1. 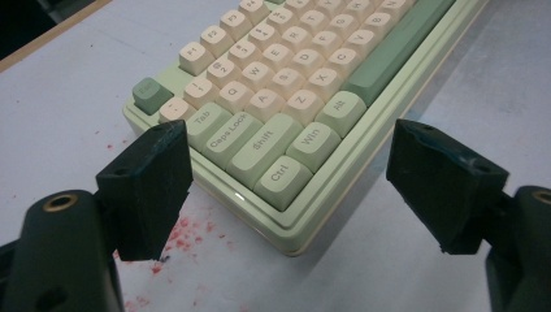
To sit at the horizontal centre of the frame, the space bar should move left.
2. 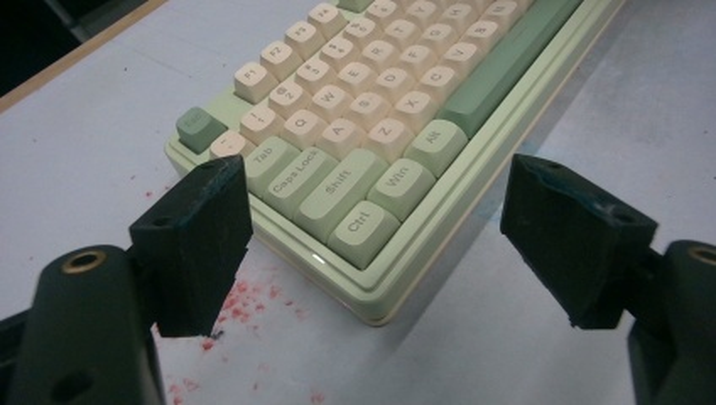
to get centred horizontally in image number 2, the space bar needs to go left.
